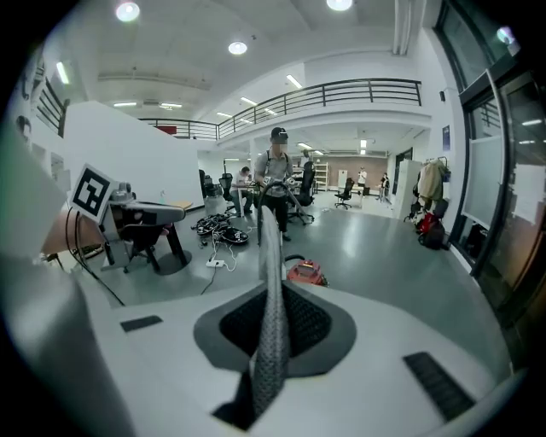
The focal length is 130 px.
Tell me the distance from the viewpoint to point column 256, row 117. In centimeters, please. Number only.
427.5
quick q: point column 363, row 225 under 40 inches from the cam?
no
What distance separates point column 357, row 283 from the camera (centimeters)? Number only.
108.5
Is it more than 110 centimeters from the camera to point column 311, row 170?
yes
